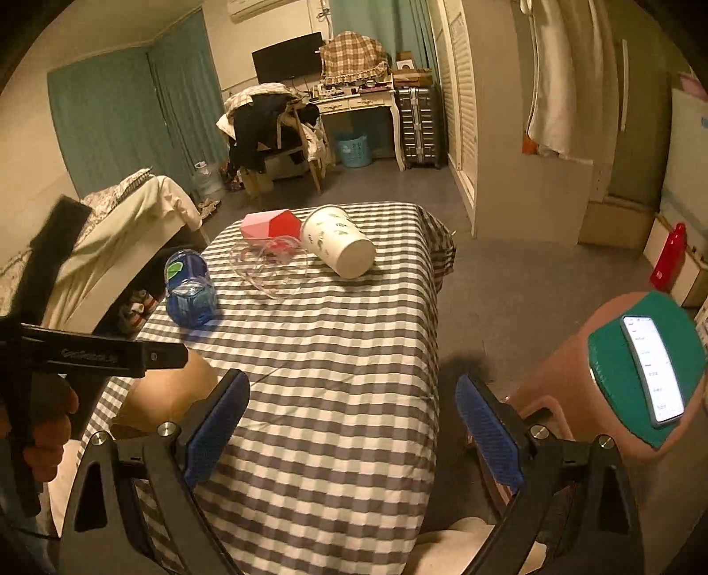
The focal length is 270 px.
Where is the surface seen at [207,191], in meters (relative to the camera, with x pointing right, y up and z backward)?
(-1.491, 1.077, -2.334)

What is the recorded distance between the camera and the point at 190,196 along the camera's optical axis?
241.0cm

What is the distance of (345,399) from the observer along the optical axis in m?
0.213

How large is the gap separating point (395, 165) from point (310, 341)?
2.364 meters

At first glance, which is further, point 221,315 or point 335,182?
point 335,182

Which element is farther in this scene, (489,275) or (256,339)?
(489,275)

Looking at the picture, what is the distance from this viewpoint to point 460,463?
57.1 centimetres

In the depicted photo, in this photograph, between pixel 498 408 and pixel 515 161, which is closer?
pixel 498 408

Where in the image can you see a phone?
[642,367]

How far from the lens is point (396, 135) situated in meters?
1.906

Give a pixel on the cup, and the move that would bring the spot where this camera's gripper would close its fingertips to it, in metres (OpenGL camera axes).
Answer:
(173, 389), offset (-0.129, -0.029, -0.025)

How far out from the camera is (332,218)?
319 mm

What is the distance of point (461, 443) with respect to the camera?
0.611 m

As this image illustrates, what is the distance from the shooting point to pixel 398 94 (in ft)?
5.478

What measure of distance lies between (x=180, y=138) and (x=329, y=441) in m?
4.002

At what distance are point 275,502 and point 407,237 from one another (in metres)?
0.347

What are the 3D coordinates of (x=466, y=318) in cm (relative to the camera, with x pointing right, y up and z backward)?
(39.5, -7.4, -90.3)

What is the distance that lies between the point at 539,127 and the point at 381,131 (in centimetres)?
173.7

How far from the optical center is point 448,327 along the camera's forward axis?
2.934 ft
